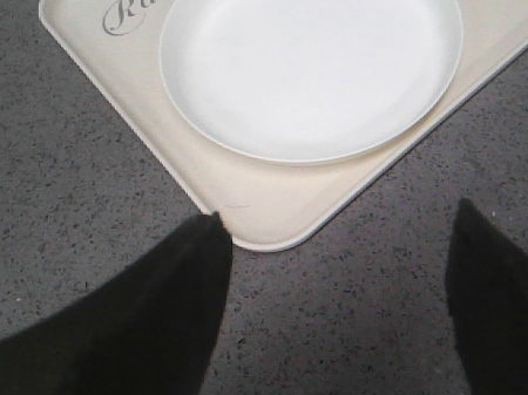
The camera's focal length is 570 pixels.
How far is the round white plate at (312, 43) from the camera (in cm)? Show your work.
Actual size ≈ 18.2 cm
Edges: (161, 46), (461, 46)
Size in the image = 461 - 161 = 300 px
Depth = focal length × actual size / size in the image = 570 × 18.2 / 300 = 34.6 cm
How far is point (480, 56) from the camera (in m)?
0.352
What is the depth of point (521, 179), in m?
0.309
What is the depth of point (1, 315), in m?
0.292
